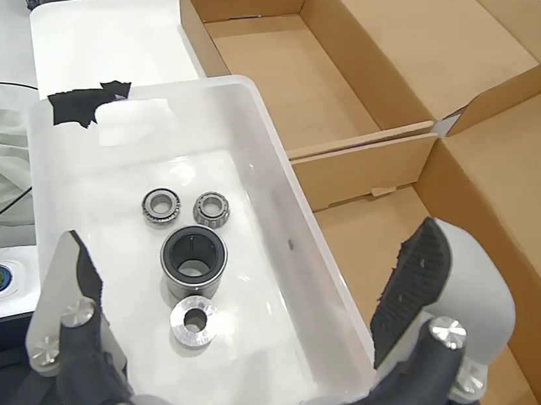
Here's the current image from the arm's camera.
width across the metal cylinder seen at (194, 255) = 5.0 centimetres
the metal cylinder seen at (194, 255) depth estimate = 27.5 centimetres
